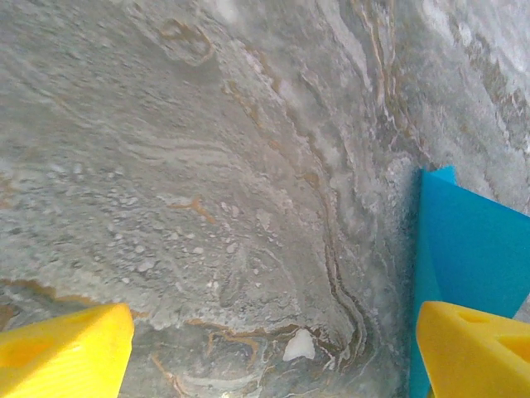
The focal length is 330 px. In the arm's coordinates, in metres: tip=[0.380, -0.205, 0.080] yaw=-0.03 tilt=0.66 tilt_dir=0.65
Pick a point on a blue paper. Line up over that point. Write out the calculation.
Blue paper: pixel (474, 240)
Going straight down, the gripper lands at: (203, 271)
Gap right in the picture ≈ 0.150 m
Gap up in the picture ≈ 0.006 m
Picture right, in the arm's axes = (cos(yaw), sin(yaw)) = (cos(-0.03), sin(-0.03)) = (1.000, -0.030)
Picture up, in the arm's axes = (-sin(yaw), cos(yaw)) = (0.030, 1.000)
Move = gap right * picture right + gap up * picture up = 0.150 * (1.000, -0.030) + 0.006 * (0.030, 1.000) = (0.150, 0.002) m
Goal = tip + move = (0.380, -0.205) + (0.150, 0.002) = (0.530, -0.203) m
Length of the move = sqrt(0.150^2 + 0.002^2) = 0.150 m
Lined up to begin with (within 0.02 m)? 0.150 >= 0.02, so no
